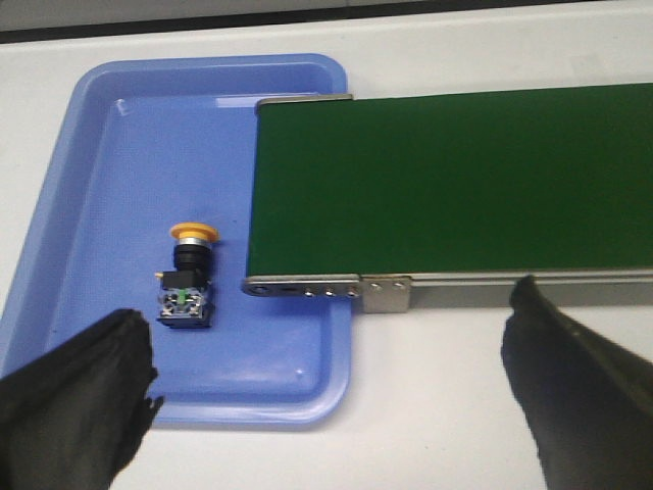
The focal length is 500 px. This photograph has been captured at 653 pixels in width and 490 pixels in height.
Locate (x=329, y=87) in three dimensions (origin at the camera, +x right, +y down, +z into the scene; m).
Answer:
(0.002, -0.126, 0.468)

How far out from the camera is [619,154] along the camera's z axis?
1.160 feet

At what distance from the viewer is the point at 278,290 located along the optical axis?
342mm

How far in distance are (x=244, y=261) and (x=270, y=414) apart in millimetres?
129

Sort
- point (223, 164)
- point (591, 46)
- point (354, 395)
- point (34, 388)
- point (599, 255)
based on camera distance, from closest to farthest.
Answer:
point (34, 388), point (599, 255), point (354, 395), point (223, 164), point (591, 46)

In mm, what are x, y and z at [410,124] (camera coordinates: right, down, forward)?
(64, -75, 385)

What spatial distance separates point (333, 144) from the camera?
0.383 m

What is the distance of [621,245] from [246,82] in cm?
34.9

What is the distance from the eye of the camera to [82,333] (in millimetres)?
93

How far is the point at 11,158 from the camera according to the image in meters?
0.488

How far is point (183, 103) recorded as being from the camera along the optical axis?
501mm

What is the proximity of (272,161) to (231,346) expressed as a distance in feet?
0.474

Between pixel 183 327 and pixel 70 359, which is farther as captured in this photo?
pixel 183 327

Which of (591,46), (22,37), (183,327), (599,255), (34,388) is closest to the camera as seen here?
(34,388)

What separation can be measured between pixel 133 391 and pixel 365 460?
278 mm

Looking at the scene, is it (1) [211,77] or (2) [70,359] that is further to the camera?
(1) [211,77]

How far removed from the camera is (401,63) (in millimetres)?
505

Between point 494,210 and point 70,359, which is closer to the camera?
point 70,359

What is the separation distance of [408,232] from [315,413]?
135mm

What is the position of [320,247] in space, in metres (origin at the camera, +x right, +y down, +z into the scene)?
(-0.004, 0.017, 0.342)

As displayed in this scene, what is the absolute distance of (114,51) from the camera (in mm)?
549

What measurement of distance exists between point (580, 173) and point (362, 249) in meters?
0.161

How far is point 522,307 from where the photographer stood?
10.5 cm
